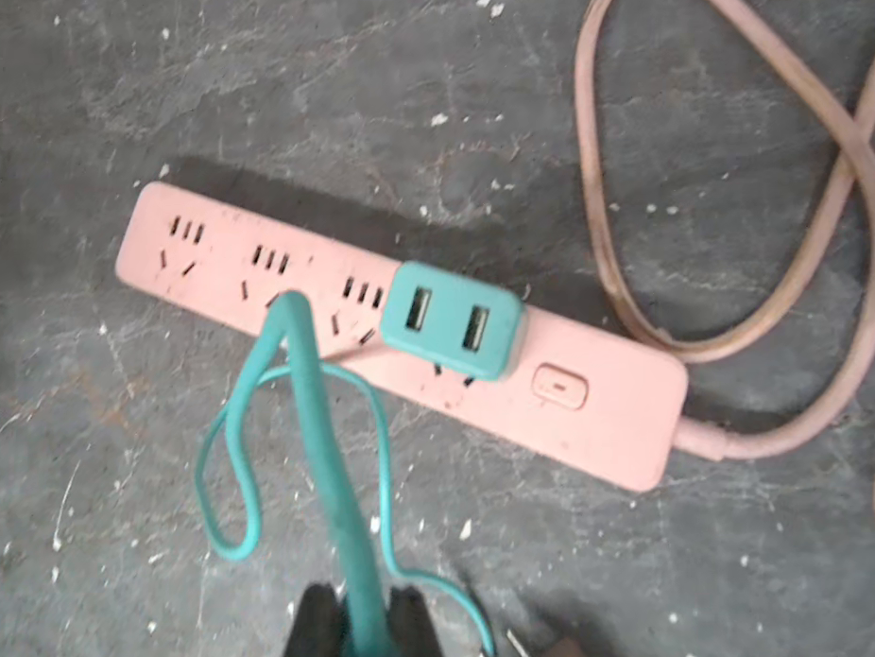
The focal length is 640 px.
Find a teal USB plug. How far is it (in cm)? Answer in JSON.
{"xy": [448, 317], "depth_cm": 18.9}
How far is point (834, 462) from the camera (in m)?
0.22
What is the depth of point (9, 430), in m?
0.32
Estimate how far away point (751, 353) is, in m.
0.23
